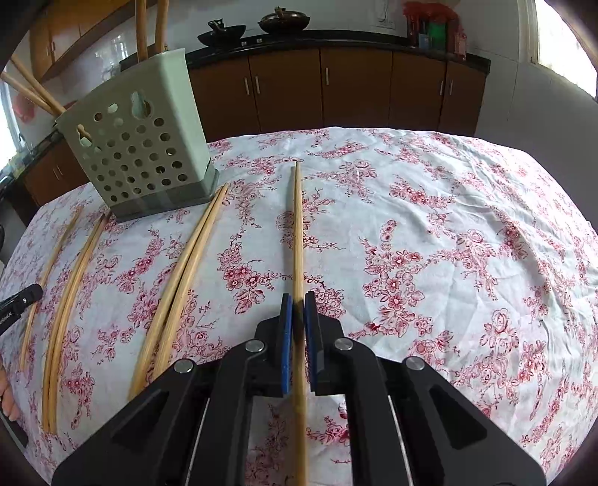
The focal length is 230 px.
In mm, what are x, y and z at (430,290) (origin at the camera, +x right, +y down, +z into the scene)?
(84, 30, 128)

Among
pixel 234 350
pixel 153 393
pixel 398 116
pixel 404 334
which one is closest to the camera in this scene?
pixel 153 393

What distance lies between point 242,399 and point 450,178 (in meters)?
0.265

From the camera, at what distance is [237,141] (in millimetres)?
285

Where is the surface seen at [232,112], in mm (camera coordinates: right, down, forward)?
(-381, -748, 1139)

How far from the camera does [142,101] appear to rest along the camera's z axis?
0.118 meters

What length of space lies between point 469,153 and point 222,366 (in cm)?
37.7

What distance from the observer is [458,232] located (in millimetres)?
157

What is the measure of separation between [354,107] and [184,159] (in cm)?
129.0

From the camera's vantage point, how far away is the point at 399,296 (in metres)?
0.128

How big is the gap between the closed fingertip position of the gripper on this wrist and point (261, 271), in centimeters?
3.7

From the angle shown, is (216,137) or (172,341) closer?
(172,341)

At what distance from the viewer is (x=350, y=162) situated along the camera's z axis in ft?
0.759

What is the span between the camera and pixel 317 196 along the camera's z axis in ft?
0.643

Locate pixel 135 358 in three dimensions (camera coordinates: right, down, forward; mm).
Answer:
(-106, 75, 108)

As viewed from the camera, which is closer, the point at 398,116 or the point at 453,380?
the point at 453,380

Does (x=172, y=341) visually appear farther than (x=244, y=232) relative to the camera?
No

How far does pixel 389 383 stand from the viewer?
62 millimetres

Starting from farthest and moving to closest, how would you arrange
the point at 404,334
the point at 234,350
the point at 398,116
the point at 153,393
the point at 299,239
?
the point at 398,116, the point at 299,239, the point at 404,334, the point at 234,350, the point at 153,393

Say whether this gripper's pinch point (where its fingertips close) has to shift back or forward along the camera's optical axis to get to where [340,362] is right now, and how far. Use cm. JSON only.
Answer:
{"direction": "back", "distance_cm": 6.0}

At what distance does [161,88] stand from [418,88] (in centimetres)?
146.7

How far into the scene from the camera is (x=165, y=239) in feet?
0.577

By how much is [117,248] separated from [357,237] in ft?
0.719

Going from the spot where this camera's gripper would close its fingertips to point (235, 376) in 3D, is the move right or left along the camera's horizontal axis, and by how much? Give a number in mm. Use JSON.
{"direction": "left", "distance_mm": 20}

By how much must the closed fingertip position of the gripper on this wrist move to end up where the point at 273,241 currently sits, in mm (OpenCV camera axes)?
(-19, -38, 37)

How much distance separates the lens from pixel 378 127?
1.246 m

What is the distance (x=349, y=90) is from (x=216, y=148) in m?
1.149
